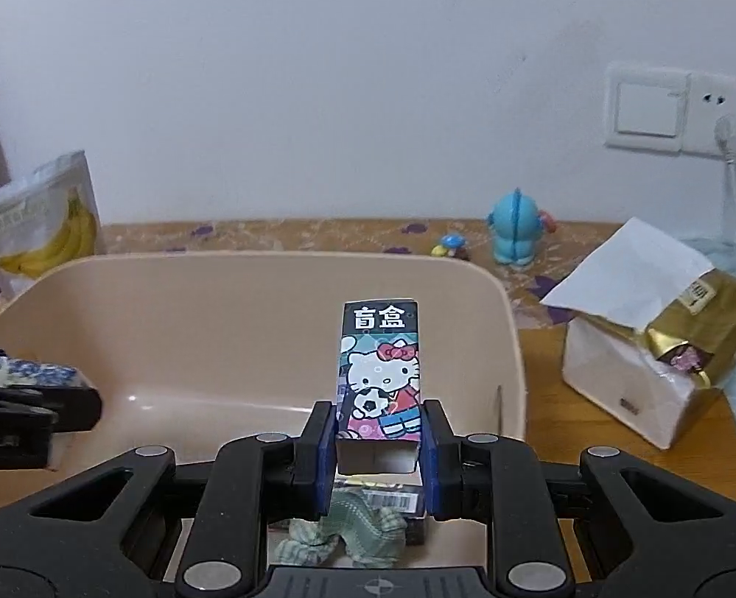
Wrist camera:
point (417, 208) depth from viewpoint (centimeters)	59.7
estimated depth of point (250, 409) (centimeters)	36.7
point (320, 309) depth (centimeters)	32.4
